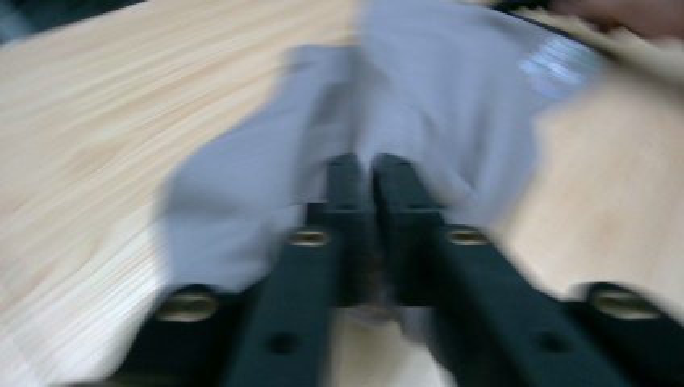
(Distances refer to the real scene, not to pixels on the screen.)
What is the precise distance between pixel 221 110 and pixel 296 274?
0.26 meters

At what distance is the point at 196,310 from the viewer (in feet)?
0.20

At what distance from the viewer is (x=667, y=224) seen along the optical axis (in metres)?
0.26

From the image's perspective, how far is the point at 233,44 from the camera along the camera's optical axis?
13.66 inches

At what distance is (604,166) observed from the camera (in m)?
0.29

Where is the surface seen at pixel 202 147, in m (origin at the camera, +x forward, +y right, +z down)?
(0.262, -0.105, -0.035)

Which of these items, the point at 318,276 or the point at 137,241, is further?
the point at 137,241

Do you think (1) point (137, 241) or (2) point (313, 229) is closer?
(2) point (313, 229)

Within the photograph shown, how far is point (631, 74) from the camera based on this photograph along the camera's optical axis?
14.76 inches

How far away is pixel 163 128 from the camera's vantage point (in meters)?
0.27

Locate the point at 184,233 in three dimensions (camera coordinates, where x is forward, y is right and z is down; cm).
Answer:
(21.8, -9.8, 2.4)

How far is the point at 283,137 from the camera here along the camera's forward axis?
10.45 inches

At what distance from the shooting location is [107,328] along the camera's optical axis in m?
0.18

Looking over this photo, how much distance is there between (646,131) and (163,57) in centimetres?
45.3

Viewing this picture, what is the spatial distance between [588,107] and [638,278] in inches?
7.05

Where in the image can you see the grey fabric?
[420, 89]

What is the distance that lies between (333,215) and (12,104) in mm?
328
